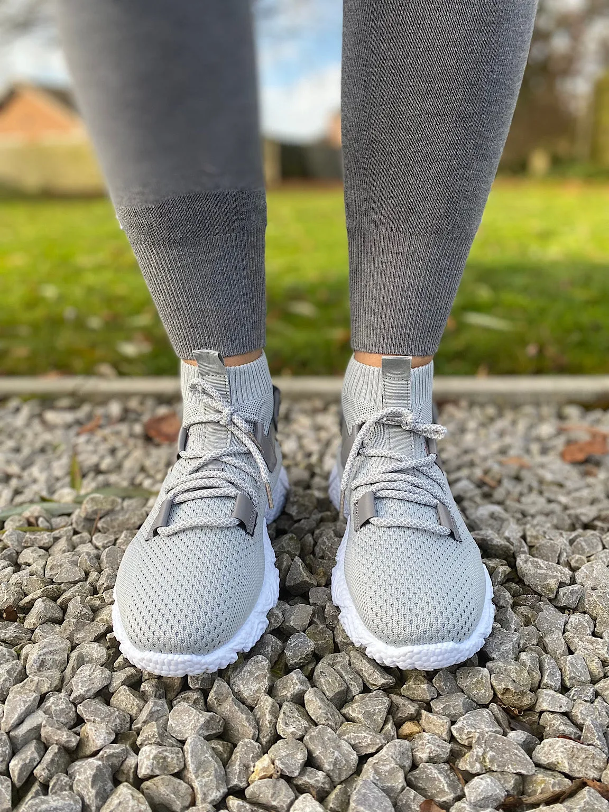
How much distance separates the camera from the grey knit sneaker near x=208, y=530?
~0.598 m.
What is the distance between the camera and the shoelace near x=225, y=454?
~0.638 m.
So how far away from us is the grey gravel stone near x=496, y=756 in this picture?
~0.519 m.
I need to know if the sneaker toe box near x=189, y=589 is closer than 0.33 m to the camera. (yes/no)
No.
More than 1 m between the camera and the white rubber sole near x=239, y=638? (yes/no)
No.
For this image, is the surface at x=402, y=120 less than 0.3 m away from the camera? (yes/no)
No.
Say the depth of the surface at x=188, y=494.
~0.622 m.
